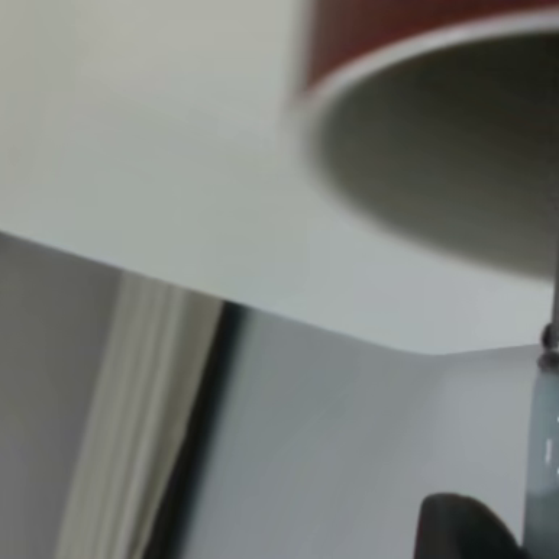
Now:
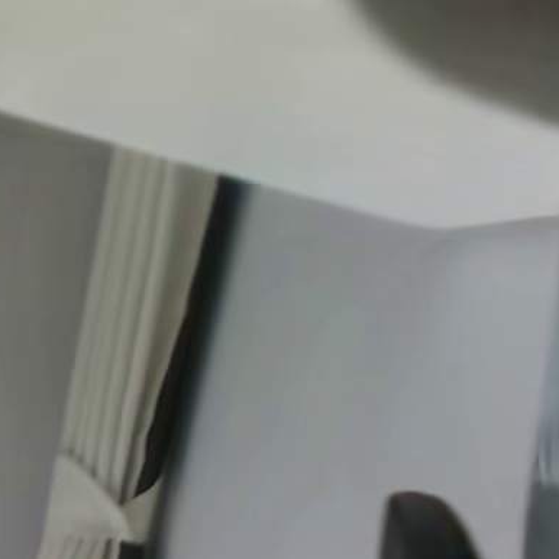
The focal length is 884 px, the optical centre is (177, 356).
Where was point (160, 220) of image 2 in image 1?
[163, 345]
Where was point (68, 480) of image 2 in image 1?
out of view
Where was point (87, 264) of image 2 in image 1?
[90, 385]
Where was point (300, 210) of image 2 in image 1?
[298, 340]
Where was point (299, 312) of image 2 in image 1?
[295, 438]
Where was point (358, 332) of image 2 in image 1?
[352, 459]
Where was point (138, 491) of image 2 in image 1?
out of view
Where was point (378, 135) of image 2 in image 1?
[368, 273]
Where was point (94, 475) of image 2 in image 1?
out of view
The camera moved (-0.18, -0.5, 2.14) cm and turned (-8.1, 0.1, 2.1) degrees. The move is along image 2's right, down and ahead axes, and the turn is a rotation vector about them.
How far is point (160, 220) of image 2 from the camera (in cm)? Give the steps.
Same point in image 1: (163, 345)
Lens distortion: small
Corrected for the turn = (163, 345) rotated by (8.1, -0.1, -2.1) degrees = (159, 220)
Disparity in x = 159 - 160 = -1 px, too small to triangulate
Depth ≈ 113.3 cm
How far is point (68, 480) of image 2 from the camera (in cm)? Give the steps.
Same point in image 1: out of view, so can't triangulate
Depth ≈ 123.0 cm
